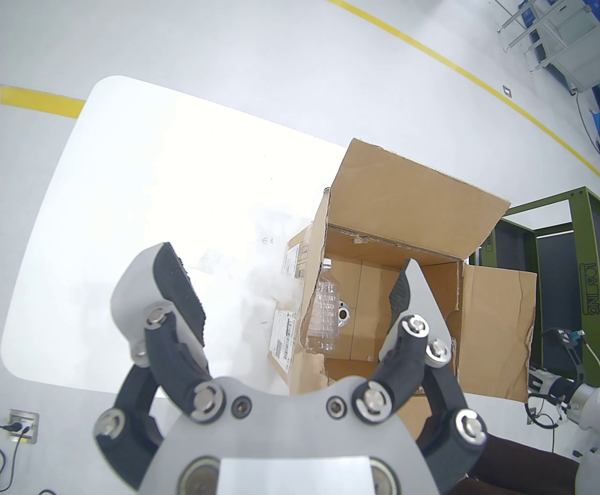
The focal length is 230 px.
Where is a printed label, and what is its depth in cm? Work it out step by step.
Position in the image: (284, 322)
Edge pixels: (279, 365), (285, 311)
Apparent span = √((285 - 279)² + (365 - 311)²) = 54 px
Real span ≈ 8.6 cm
Distance = focal length × real span / apparent span = 230 × 8.6 / 54 = 36.6 cm
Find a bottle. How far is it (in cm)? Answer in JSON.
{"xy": [324, 327], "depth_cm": 42.1}
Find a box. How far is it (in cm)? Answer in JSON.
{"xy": [386, 210], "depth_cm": 33.2}
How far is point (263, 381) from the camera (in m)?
0.429
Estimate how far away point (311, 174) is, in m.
0.527
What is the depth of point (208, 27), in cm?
117.3
